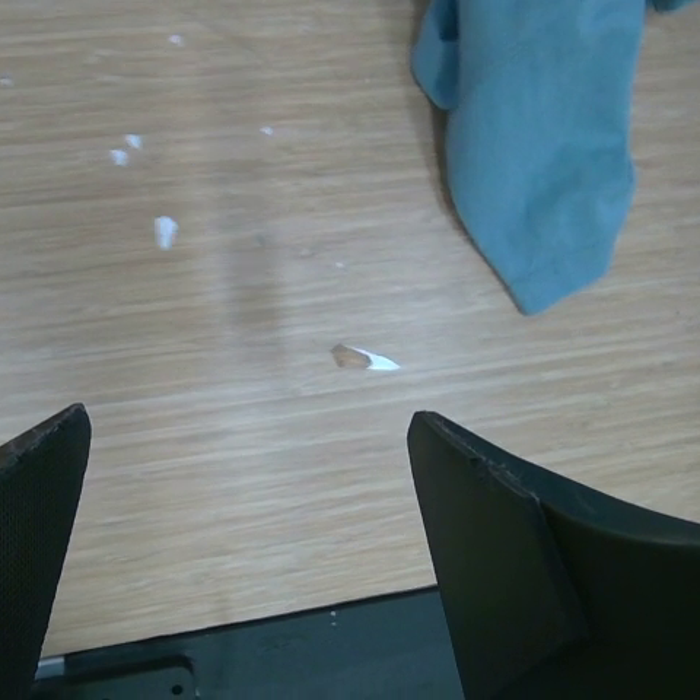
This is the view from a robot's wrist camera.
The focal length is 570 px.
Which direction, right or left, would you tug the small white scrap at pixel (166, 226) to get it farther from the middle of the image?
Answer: left
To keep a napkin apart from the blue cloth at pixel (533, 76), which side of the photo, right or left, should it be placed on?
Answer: left
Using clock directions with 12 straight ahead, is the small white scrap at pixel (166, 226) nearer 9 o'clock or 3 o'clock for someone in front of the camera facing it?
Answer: 3 o'clock
